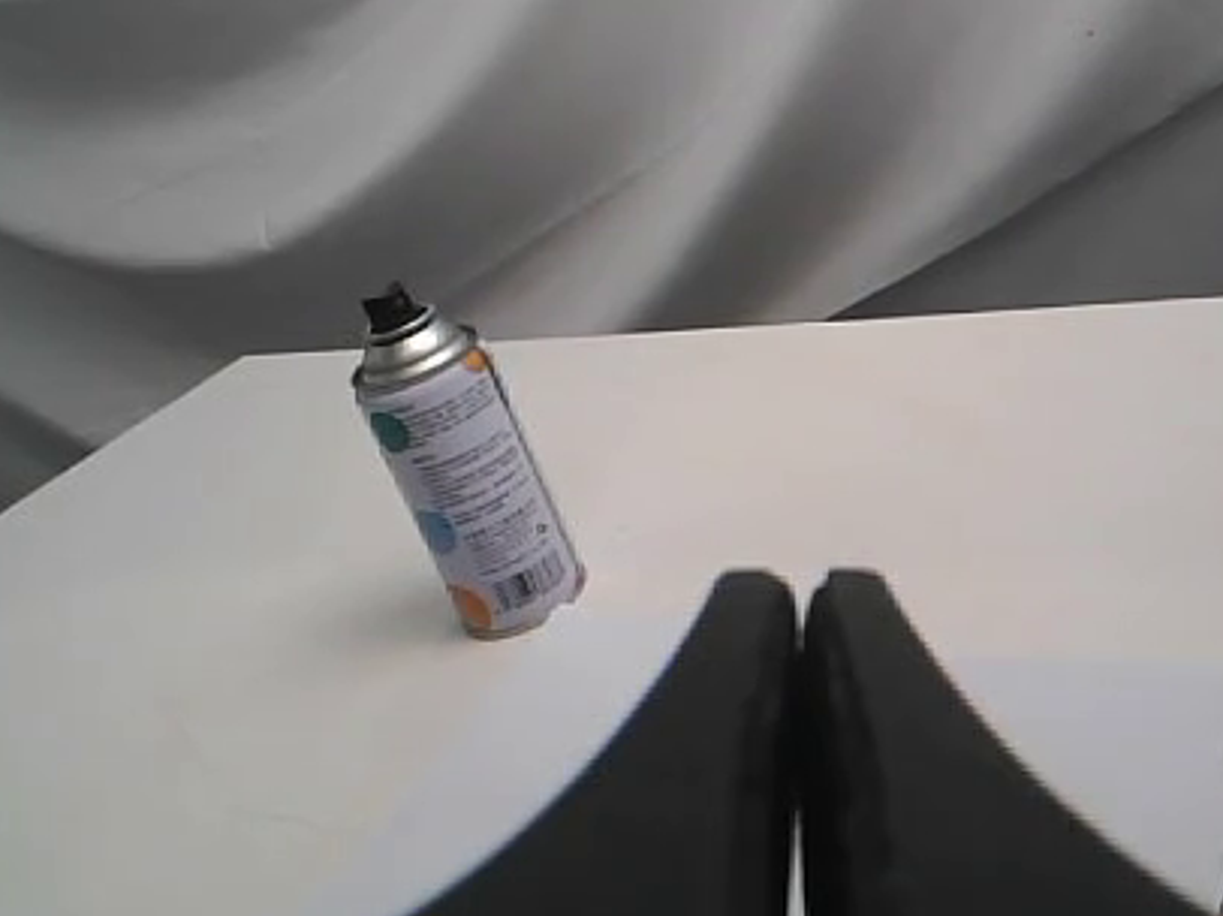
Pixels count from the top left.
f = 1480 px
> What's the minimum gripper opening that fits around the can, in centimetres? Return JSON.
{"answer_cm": 5.8}
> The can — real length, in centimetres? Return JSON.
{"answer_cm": 16.2}
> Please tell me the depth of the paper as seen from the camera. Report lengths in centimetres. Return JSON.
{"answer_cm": 45.8}
